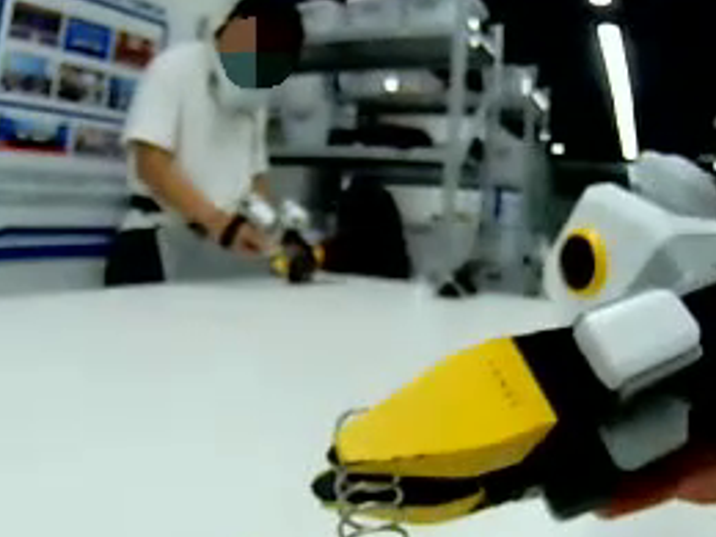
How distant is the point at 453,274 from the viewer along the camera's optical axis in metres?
1.594

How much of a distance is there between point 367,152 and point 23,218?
1.506 meters

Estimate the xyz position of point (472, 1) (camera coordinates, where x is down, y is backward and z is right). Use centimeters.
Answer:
(-121.6, -242.3, 51.6)

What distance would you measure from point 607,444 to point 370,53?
2.852m

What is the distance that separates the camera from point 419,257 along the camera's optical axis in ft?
8.442

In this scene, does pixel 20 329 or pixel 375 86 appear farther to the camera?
pixel 375 86

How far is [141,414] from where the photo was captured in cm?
52.7

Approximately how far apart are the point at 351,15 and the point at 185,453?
8.357ft

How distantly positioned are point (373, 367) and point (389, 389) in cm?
11.1

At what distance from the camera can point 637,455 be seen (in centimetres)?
13.3

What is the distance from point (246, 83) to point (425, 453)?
1.584 meters

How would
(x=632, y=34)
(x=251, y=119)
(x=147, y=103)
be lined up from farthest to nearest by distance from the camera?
1. (x=632, y=34)
2. (x=251, y=119)
3. (x=147, y=103)

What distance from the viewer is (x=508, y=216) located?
3.985m

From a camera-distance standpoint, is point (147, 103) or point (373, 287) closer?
point (147, 103)

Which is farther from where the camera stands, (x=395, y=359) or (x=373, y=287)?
(x=373, y=287)

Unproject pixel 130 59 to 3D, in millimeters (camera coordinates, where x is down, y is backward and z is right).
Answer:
(-1009, -2530, -1090)

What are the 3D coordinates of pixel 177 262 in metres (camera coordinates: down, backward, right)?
(-0.016, -1.509, -0.481)

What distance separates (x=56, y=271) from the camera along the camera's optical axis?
234.9 cm

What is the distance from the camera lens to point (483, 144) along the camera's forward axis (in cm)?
339.3

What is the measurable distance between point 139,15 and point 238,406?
100.19 inches

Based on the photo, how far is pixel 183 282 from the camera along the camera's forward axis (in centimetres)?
150.1

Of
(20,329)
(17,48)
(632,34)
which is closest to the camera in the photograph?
(20,329)

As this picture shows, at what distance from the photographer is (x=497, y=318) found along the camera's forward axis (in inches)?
50.69
